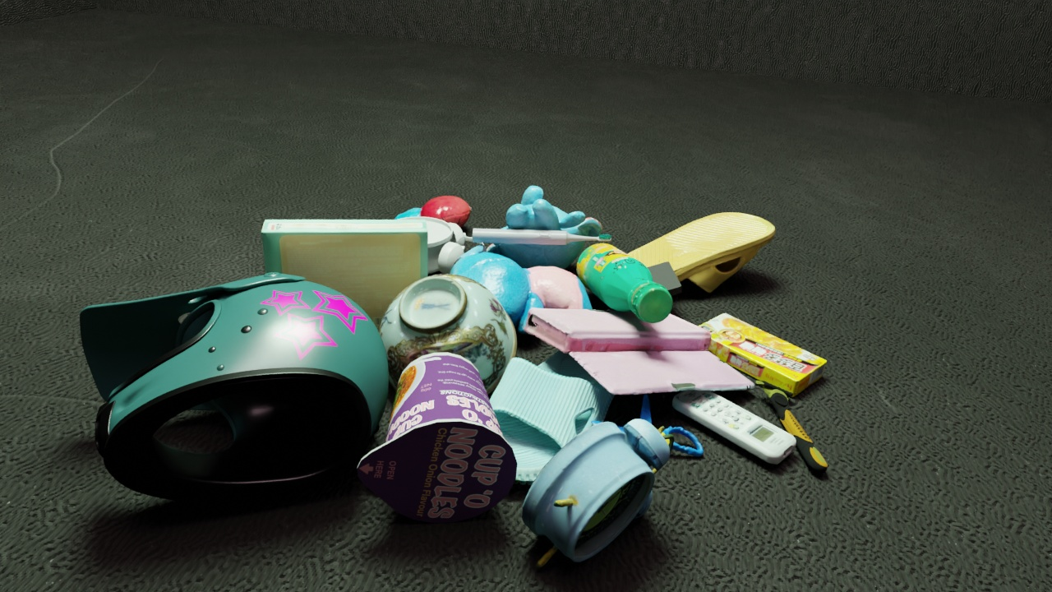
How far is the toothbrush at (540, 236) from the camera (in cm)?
102.2
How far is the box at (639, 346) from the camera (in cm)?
88.2
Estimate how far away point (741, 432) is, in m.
0.81
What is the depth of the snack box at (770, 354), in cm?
95.5
